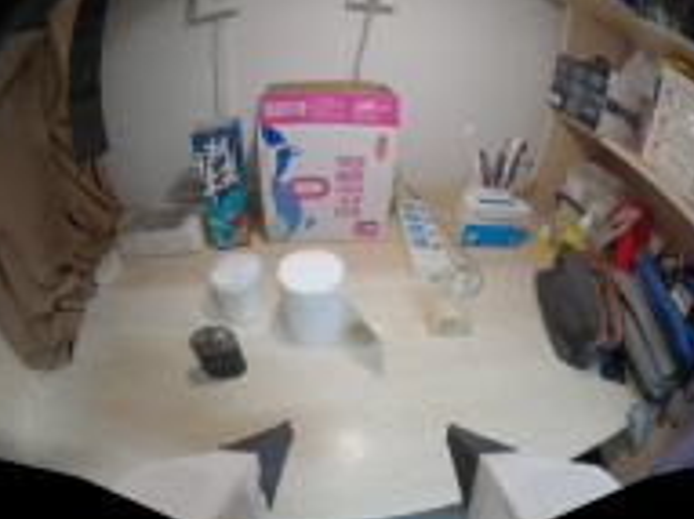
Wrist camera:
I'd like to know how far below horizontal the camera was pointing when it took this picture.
40 degrees.

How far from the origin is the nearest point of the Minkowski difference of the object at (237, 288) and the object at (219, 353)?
0.070 meters.

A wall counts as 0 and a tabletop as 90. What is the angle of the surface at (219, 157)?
0 degrees.

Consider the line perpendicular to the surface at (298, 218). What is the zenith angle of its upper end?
90 degrees.

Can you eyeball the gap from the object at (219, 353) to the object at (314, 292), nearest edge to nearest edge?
0.067 meters.

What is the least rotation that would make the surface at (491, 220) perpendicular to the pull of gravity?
90 degrees.

